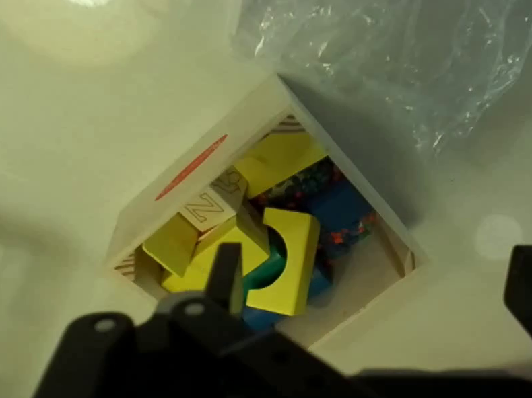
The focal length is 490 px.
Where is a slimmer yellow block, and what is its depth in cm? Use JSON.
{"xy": [281, 299], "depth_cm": 28.9}
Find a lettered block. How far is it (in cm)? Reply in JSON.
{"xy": [212, 206], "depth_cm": 27.4}
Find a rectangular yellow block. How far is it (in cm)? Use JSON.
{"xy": [287, 151], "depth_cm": 28.1}
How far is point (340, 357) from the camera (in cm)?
39.6
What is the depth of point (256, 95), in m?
0.277
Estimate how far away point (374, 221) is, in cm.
32.2
